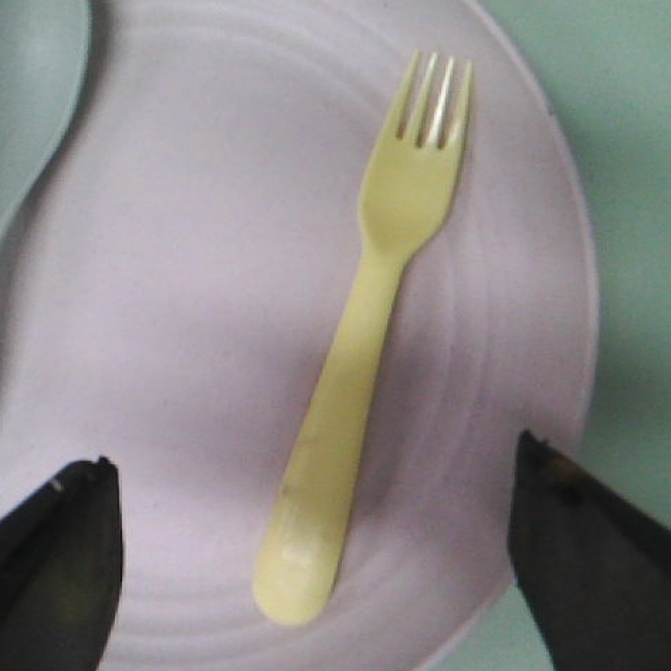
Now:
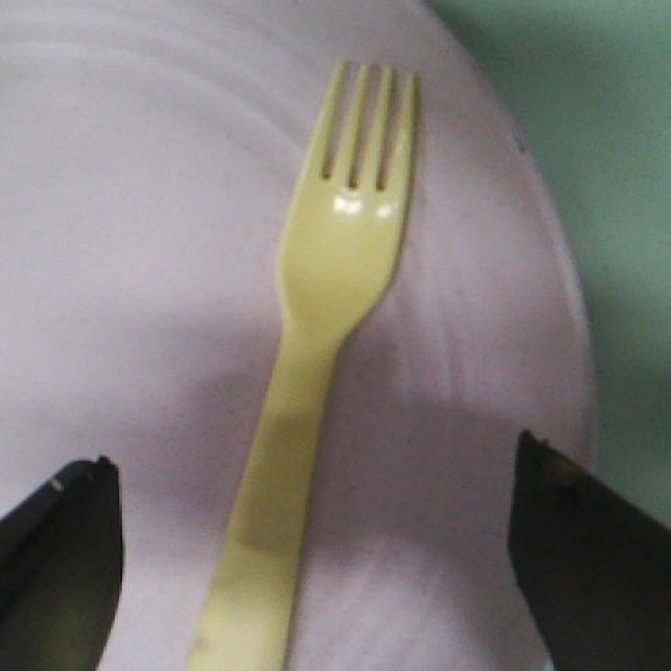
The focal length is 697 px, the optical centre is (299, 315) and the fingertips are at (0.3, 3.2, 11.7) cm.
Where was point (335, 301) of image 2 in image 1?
[402, 227]
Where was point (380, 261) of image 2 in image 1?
[439, 198]
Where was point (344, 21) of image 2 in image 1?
[421, 22]
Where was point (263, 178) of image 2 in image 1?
[350, 138]
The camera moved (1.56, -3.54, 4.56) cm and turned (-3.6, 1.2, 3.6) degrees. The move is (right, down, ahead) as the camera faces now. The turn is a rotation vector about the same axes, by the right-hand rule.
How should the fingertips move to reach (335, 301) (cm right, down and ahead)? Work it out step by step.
Match in image 1: (402, 227)
Lens distortion: small
With the camera's turn undone = (402, 227) rotated by (3.6, -1.2, -3.6) degrees = (381, 177)
Shift in y = 177 − 301 = -124 px
Pixels from centre = 177 − 315 = -138 px
Depth = (focal length × move down − pixels from centre × move ahead) ÷ shift = (697 × (-3.54) − (-138) × 4.56) ÷ (-124) = (-2467.38 − (-629.28)) ÷ (-124) = -1838.1 ÷ (-124) = 14.8 cm
Right of the camera = (x − centre x) × depth ÷ focal length = (335 − 299) × 14.8 ÷ 697 = 0.8 cm
Down from the camera = (y − centre y) × depth ÷ focal length = (301 − 315) × 14.8 ÷ 697 = -0.3 cm
Offset = (right, down, depth) − fingertips = (0.8, -0.3, 14.8) − (0.3, 3.2, 11.7) = (0.5, -3.5, 3.1) cm
Would the fingertips close on that exact spot? no
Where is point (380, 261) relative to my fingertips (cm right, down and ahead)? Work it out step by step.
Match in image 1: (439, 198)
Lens distortion: small
With the camera's turn undone = (439, 198) rotated by (3.6, -1.2, -3.6) degrees = (417, 145)
Shift in y = 145 − 261 = -116 px
Pixels from centre = 145 − 315 = -170 px
Depth = (focal length × move down − pixels from centre × move ahead) ÷ shift = (697 × (-3.54) − (-170) × 4.56) ÷ (-116) = (-2467.38 − (-775.2)) ÷ (-116) = -1692.18 ÷ (-116) = 14.6 cm
Right of the camera = (x − centre x) × depth ÷ focal length = (380 − 299) × 14.6 ÷ 697 = 1.7 cm
Down from the camera = (y − centre y) × depth ÷ focal length = (261 − 315) × 14.6 ÷ 697 = -1.1 cm
Offset = (right, down, depth) − fingertips = (1.7, -1.1, 14.6) − (0.3, 3.2, 11.7) = (1.4, -4.3, 2.9) cm
Would the fingertips close on that exact spot? no
